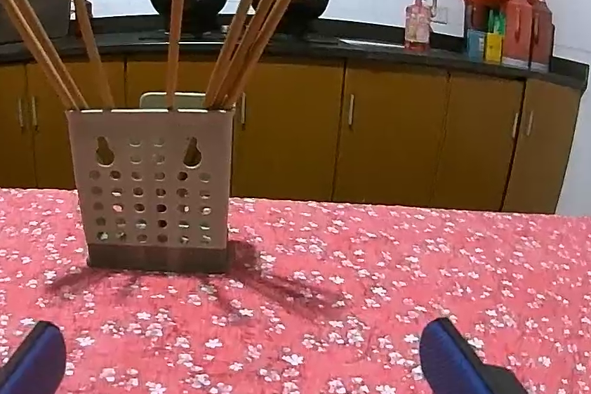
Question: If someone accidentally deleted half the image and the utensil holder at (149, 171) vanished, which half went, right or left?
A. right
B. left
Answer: B.

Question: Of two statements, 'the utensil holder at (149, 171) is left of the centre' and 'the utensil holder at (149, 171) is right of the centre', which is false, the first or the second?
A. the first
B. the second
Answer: B.

